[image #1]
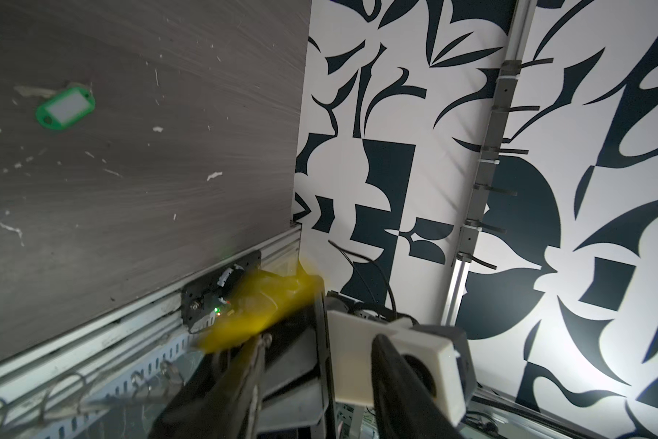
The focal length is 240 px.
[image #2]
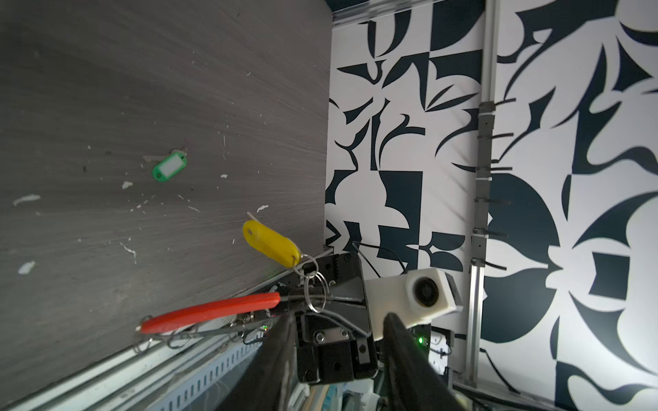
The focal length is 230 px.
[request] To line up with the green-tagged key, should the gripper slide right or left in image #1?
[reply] Left.
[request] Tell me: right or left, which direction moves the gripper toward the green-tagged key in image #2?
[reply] Left.
